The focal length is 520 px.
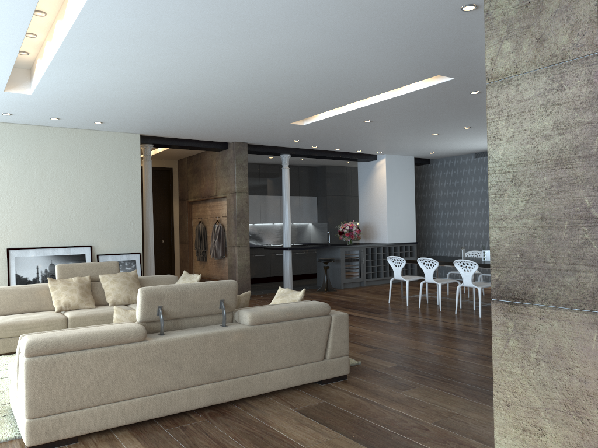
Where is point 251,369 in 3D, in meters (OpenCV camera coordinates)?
(-0.37, 1.13, 4.03)

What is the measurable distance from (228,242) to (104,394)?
21.8 feet

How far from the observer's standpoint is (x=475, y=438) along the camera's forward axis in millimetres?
3268

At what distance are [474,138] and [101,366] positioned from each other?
849cm

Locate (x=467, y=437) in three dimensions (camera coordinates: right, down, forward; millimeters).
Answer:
(1069, 1355, 3287)

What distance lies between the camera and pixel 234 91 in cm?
618

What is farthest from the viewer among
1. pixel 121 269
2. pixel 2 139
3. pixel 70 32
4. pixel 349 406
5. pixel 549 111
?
pixel 121 269

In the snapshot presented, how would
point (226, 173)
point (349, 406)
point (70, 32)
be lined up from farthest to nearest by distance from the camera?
point (226, 173) > point (70, 32) > point (349, 406)

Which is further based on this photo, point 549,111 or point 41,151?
point 41,151

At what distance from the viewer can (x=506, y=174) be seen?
2328mm

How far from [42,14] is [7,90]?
1832mm

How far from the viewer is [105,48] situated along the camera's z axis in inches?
182

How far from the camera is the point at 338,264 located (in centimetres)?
1126

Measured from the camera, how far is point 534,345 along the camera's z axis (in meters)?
2.23

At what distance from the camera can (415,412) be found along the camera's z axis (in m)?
3.75

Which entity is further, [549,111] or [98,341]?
[98,341]

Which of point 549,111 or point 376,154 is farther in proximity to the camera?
point 376,154

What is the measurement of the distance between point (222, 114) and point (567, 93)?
19.1 feet

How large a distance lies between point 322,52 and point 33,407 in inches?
146

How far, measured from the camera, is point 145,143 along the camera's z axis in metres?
9.10

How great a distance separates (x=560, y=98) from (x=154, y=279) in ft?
20.2

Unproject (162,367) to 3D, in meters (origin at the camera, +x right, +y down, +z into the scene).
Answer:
(-0.96, 1.01, 3.63)

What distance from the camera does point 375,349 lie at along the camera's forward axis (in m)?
5.68
